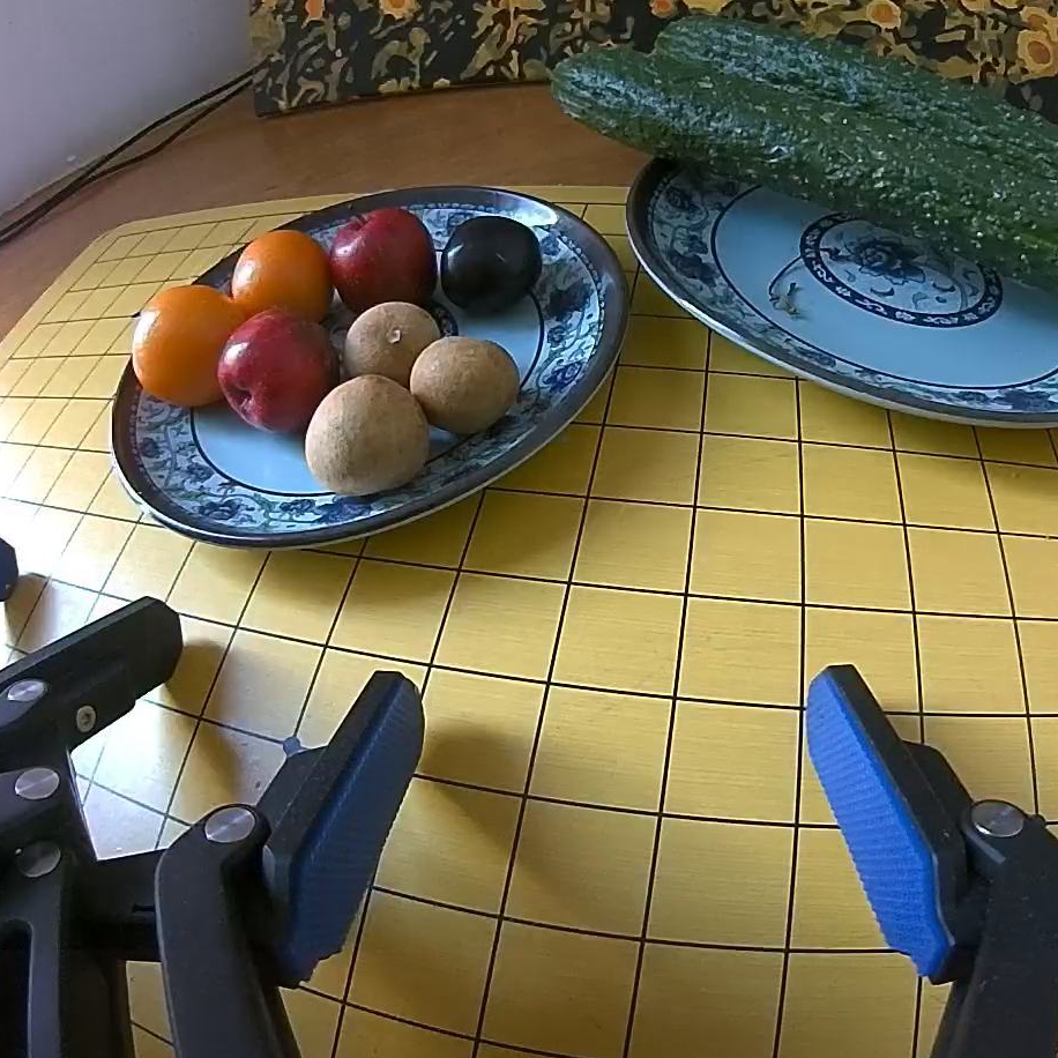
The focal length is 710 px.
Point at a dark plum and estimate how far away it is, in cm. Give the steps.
Pixel: (490, 260)
Endpoints: (439, 265), (542, 265)
Size in pixels = 542 − 439 = 103 px
Physical size ≈ 2.8 cm
Distance = focal length × physical size / size in pixels = 710 × 2.8 / 103 = 19.3 cm
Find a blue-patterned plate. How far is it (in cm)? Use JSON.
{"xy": [246, 494], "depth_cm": 15.4}
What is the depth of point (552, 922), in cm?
10.2
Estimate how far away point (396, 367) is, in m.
0.158
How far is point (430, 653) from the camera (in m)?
0.134
